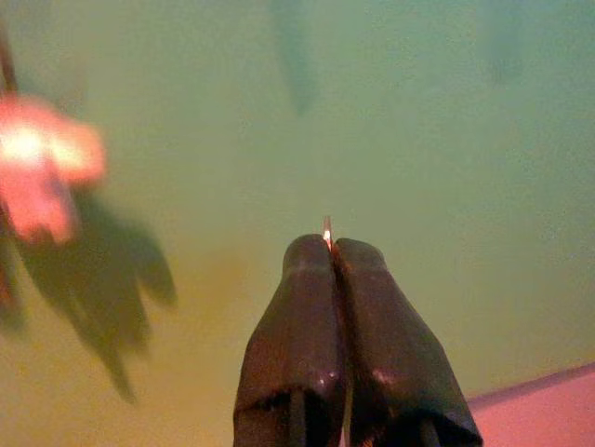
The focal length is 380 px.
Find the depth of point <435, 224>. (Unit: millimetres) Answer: Relative to the camera, point <435, 224> sits at a depth of 216 millimetres.
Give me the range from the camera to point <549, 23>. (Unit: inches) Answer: In camera coordinates, point <549, 23> has a depth of 6.9 inches.
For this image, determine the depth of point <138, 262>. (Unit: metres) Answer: Looking through the camera, point <138, 262> is about 0.182 metres away.
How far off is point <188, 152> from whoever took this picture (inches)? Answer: The camera sees point <188, 152> at a depth of 6.5 inches.
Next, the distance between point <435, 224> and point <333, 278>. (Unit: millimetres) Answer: Straight-line distance, point <435, 224> to point <333, 278>: 156 millimetres.
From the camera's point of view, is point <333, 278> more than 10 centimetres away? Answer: no
